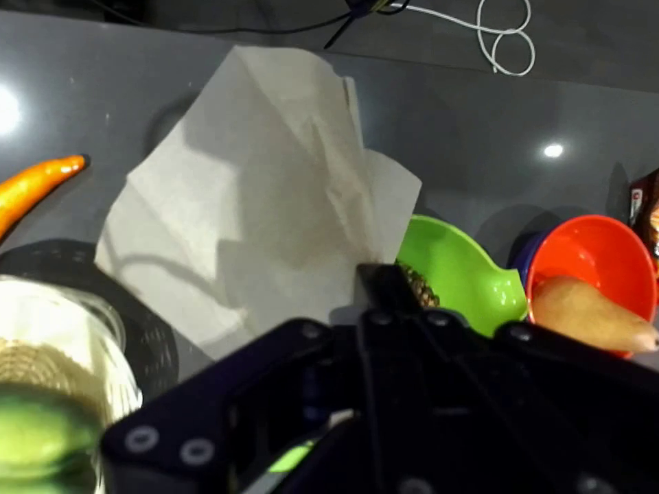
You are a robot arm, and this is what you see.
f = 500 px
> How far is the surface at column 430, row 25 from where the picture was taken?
Approximately 149.3 centimeters
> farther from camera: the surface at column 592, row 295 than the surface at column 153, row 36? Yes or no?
Yes
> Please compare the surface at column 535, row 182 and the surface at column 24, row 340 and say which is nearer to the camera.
The surface at column 24, row 340
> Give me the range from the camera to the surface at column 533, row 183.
Approximately 50.3 centimeters
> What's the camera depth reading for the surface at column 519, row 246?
Approximately 49.6 centimeters
